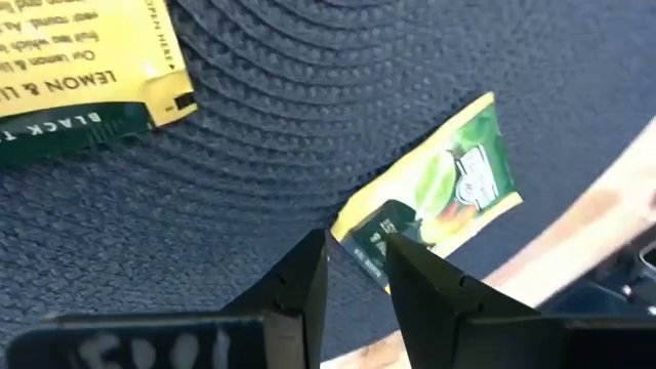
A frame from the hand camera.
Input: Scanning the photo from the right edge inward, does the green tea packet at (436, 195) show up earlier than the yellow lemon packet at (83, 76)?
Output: yes
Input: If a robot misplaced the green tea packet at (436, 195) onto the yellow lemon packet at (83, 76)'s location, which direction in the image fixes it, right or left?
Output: right
